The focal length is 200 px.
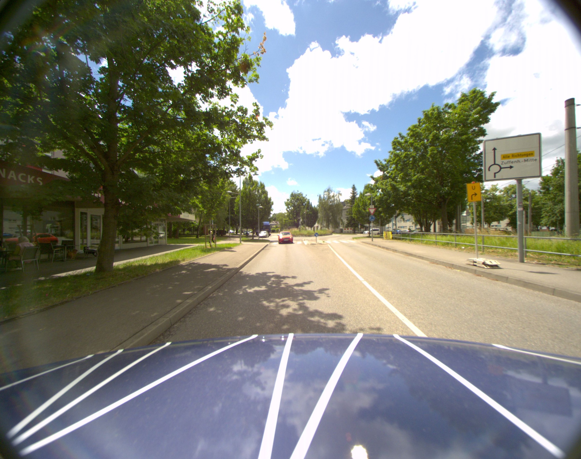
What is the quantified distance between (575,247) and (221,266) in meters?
13.2

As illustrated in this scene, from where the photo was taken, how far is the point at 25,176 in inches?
270

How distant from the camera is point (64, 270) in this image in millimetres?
8396

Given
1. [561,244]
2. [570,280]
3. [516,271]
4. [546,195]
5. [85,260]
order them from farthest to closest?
1. [546,195]
2. [85,260]
3. [561,244]
4. [516,271]
5. [570,280]

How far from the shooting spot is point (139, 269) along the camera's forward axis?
8.05 m

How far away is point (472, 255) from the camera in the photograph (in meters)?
9.83

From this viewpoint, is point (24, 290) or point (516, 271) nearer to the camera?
point (24, 290)

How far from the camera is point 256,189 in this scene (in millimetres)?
31486

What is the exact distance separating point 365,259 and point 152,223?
10225mm

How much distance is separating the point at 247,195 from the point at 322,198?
45908mm

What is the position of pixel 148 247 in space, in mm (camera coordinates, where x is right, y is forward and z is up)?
(-13344, 19056, -1431)

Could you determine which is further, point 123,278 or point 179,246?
point 179,246

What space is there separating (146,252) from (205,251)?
4.68m

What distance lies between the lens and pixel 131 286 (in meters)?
5.68

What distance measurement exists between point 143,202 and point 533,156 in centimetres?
1198

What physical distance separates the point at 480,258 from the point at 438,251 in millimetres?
2821

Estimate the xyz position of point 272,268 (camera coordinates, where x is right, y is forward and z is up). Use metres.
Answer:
(-0.87, 8.99, -1.63)

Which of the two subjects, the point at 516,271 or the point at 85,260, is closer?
the point at 516,271

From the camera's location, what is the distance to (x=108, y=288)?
210 inches

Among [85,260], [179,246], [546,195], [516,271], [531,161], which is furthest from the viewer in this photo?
[546,195]

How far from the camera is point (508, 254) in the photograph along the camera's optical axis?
9.21 m

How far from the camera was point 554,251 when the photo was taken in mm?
7488

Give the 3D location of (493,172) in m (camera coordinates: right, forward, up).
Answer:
(7.16, 7.22, 2.11)
